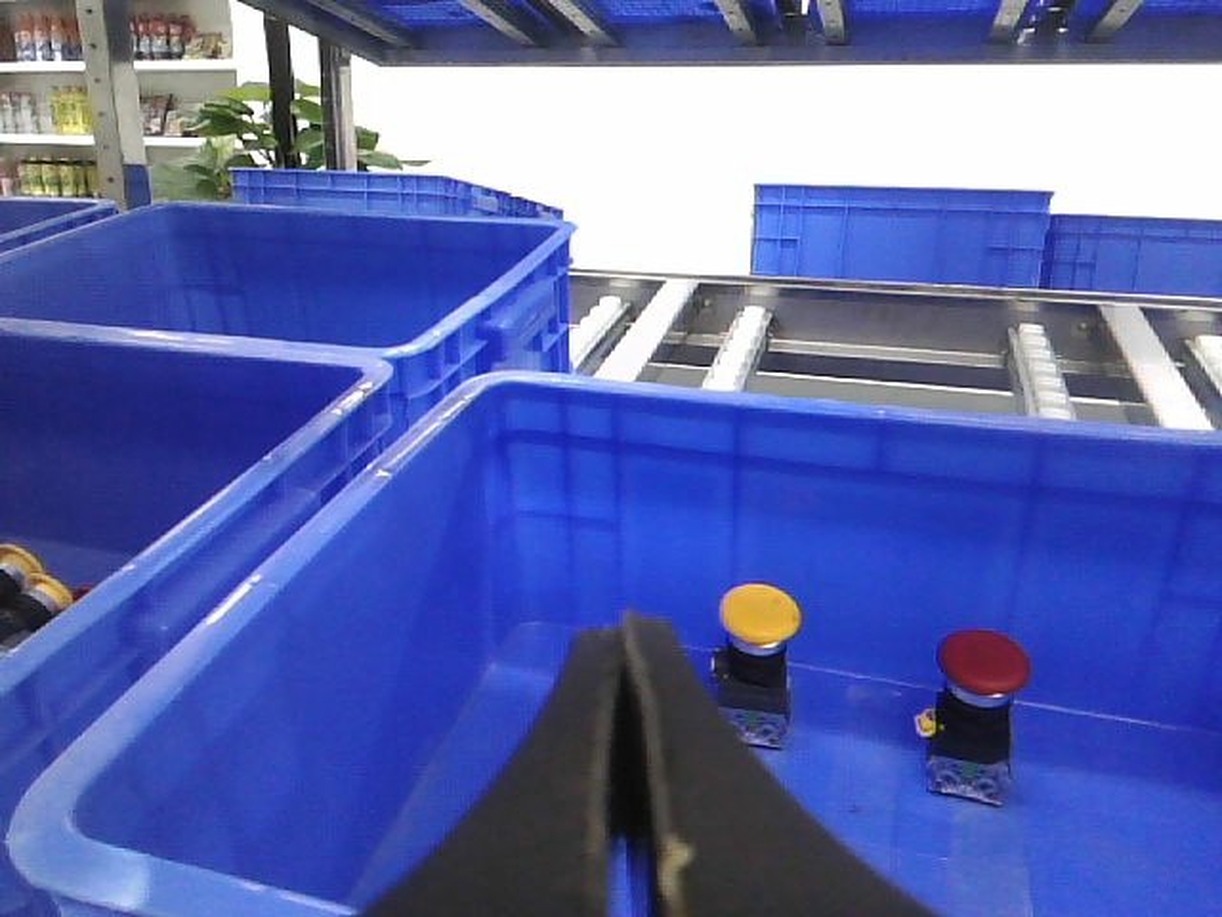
Select the object that is smaller in real life: the yellow button at (760, 616) or the blue box at (816, 230). Answer: yellow button
Which direction, right or left, gets the yellow button at (760, 616) over to the red button at (982, 660)? Answer: right
The yellow button at (760, 616) stays put while the blue box at (816, 230) is moved to it. Is that move closer to the camera or farther from the camera? Answer: closer
Is the red button at (982, 660) slimmer than 1 inch? (yes/no) Answer: No.
Would carrying the blue box at (816, 230) to the red button at (982, 660) move it farther from the camera or closer to the camera? Answer: closer
Up or down in the image: which way must the yellow button at (760, 616) move to reach the blue box at (816, 230)? Answer: up
